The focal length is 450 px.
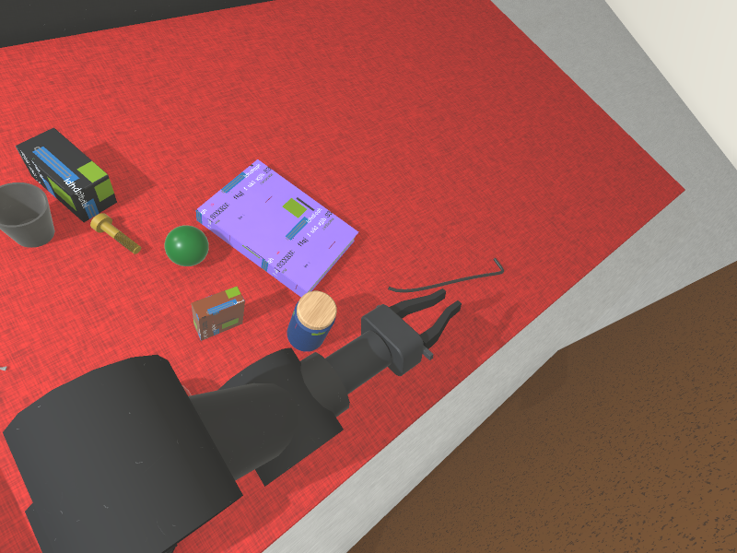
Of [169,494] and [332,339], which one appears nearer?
[169,494]

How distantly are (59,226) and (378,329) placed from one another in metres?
0.552

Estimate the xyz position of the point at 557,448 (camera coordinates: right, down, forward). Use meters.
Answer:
(0.391, 0.355, 0.933)

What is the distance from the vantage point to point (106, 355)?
656 mm

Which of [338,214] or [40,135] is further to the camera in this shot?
[338,214]

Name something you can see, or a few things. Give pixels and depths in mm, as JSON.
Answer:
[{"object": "ball", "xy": [186, 245], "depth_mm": 701}, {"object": "bolt", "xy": [107, 227], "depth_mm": 721}, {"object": "jar", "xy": [311, 321], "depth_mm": 649}, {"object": "box", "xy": [218, 312], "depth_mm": 643}]

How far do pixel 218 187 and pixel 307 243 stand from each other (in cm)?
20.5

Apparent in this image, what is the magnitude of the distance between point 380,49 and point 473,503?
1115 millimetres

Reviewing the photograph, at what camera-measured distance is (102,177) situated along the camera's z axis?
702 mm

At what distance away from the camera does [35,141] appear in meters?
0.698

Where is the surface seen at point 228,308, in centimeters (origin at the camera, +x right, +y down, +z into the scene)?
(-20.0, 4.6, 64.8)

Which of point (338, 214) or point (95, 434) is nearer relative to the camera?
point (95, 434)

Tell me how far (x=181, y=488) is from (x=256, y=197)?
2.039 ft

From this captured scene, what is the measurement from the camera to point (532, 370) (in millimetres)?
1841

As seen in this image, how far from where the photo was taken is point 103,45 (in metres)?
0.918

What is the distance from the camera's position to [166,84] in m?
0.917

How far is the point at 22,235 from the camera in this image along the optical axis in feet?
2.149

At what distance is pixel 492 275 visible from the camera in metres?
0.921
